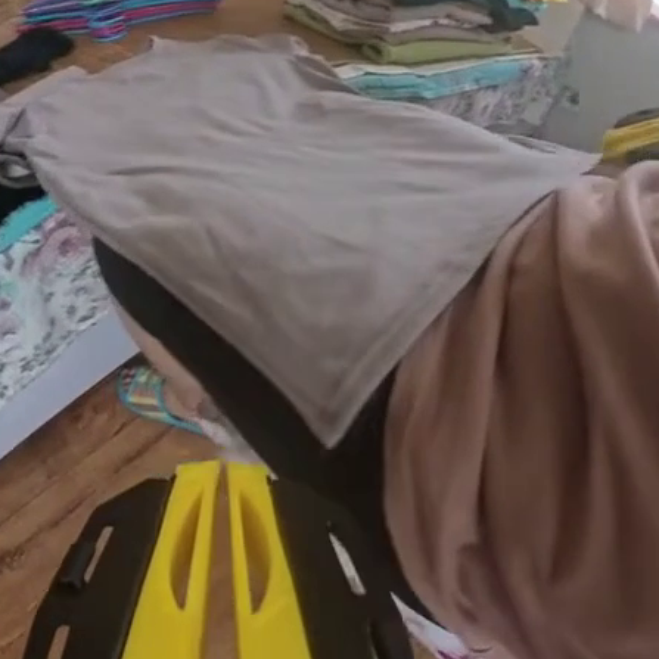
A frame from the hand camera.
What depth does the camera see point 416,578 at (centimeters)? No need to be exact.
Approx. 21 centimeters
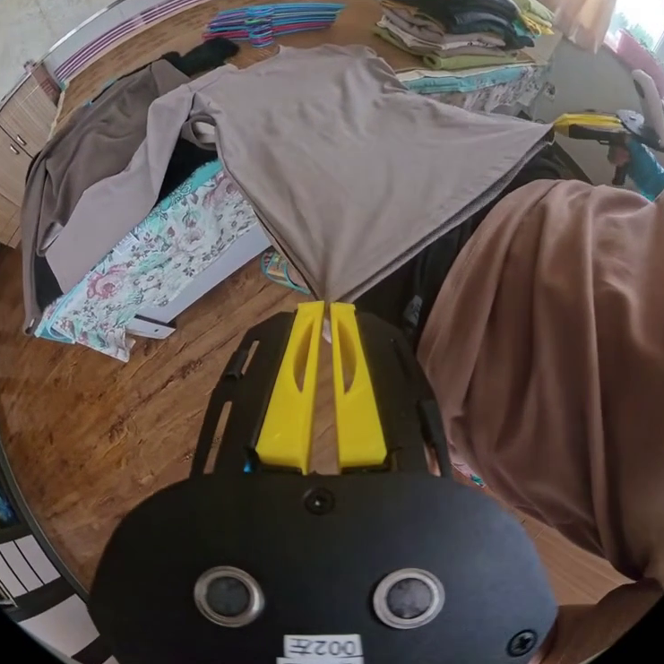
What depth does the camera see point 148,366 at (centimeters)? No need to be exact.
Approx. 85 centimeters
